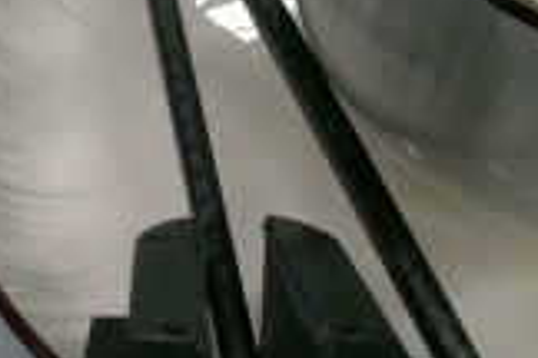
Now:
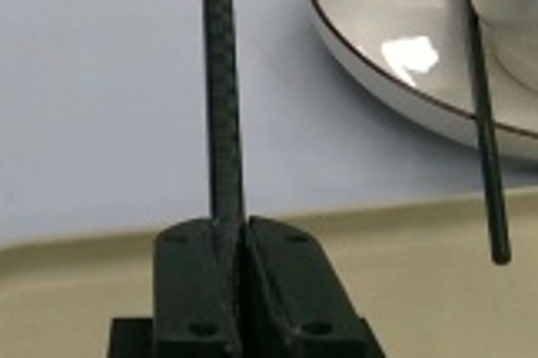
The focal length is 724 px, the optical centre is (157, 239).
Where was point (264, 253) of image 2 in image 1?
on the gripper
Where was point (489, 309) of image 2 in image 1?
out of view
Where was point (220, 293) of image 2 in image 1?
on the gripper
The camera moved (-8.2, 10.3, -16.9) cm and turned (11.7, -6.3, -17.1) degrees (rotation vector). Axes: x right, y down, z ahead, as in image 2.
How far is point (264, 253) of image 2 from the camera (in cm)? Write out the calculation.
Match in image 1: it moves with the camera, so can't triangulate
Depth ≈ 9.4 cm
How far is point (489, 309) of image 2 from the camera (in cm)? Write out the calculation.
Match in image 1: out of view, so can't triangulate
Depth ≈ 22.5 cm
